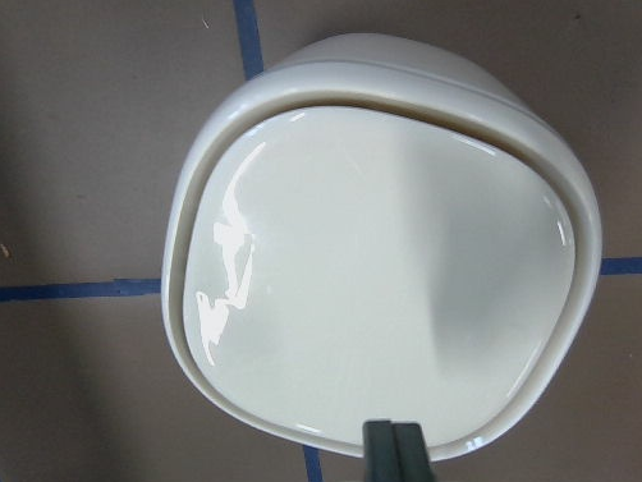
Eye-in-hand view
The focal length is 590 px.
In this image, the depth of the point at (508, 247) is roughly 6.3 in.
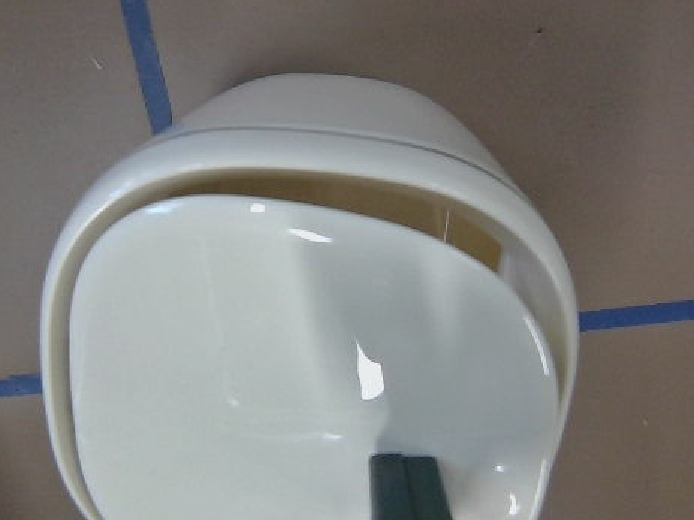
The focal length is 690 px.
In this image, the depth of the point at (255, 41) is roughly 10.4 in.
